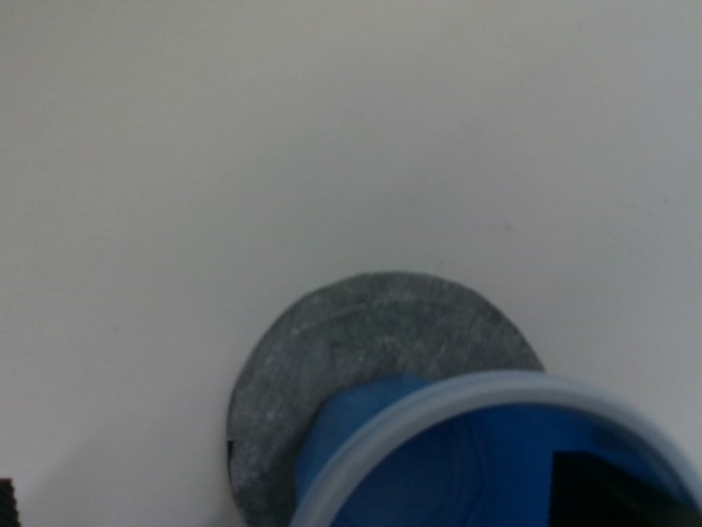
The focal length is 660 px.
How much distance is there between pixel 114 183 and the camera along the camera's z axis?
0.157 m

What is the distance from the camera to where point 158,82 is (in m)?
0.159

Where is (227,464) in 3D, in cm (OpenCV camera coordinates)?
(-3.1, 5.1, 16.5)

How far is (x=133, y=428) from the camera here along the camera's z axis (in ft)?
0.526

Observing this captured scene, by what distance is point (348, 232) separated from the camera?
0.554 ft

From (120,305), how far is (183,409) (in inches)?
1.18

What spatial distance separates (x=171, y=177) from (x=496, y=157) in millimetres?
83

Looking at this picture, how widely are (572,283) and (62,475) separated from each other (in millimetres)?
139

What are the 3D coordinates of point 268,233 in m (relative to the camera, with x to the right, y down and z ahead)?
(-0.021, -0.008, 0.165)

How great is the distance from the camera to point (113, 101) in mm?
157

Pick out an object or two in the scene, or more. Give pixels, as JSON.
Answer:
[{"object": "cup mat", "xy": [342, 343]}]

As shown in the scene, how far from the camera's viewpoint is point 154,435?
16.1 centimetres

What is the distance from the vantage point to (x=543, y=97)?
0.177 meters

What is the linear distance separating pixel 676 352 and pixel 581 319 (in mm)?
28

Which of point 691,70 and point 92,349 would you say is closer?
point 92,349

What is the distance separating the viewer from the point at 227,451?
16.5cm
